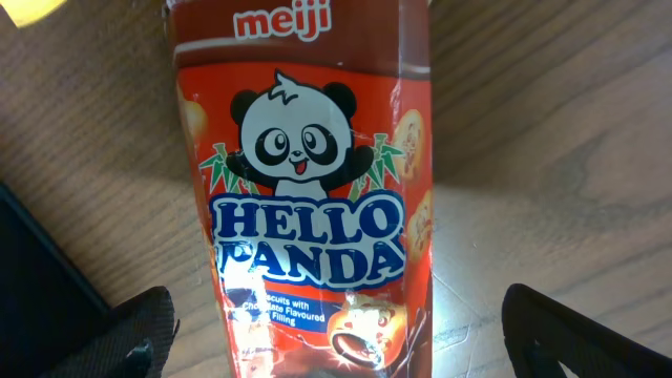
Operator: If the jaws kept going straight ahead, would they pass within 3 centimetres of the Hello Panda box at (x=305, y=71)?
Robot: No.
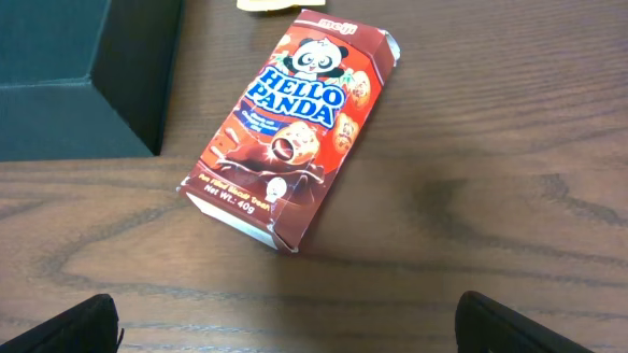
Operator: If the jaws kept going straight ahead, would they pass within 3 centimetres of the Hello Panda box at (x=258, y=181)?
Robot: Yes.
